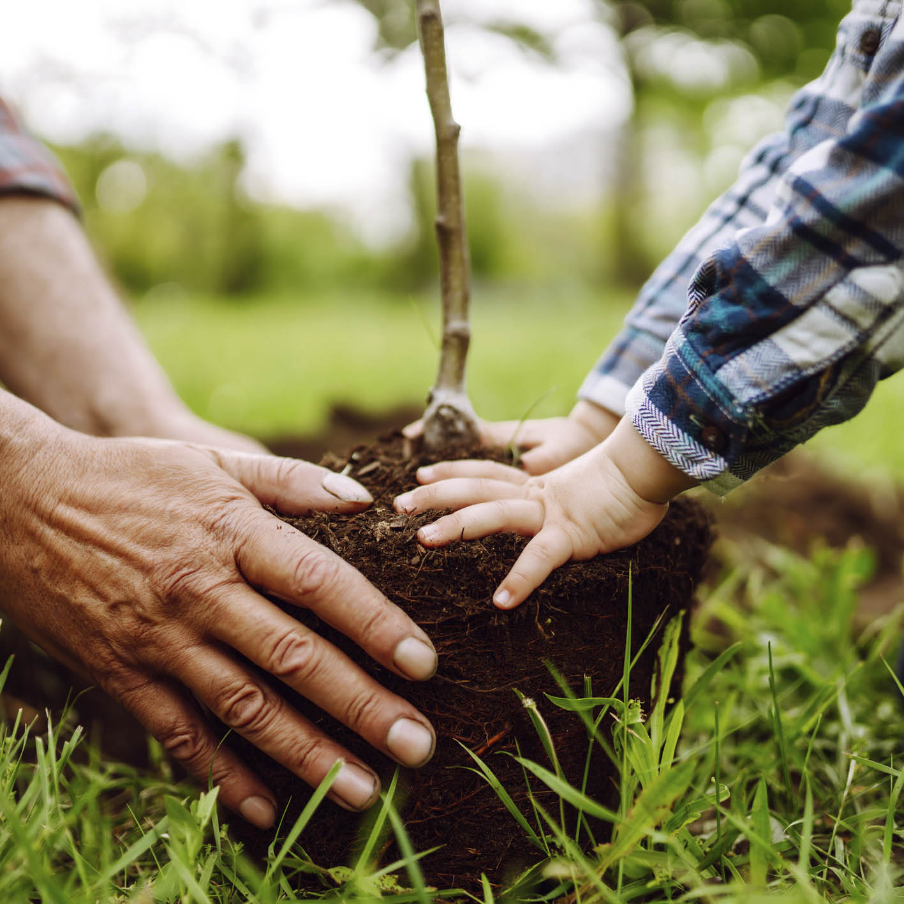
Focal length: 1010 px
The estimated distance from the soil clump at (485, 665) to the shirt cuff at (694, 420) is 12.3 cm.
Seen from the camera, the spot at (494, 660) lies at a depth of 39.4 cm.
The soil clump appears at a camera distance of 39.4 cm.
Looking through the camera, the shirt cuff at (694, 420) is about 37.4 cm away.
The spot at (271, 539) is at a depth of 38.3 cm.
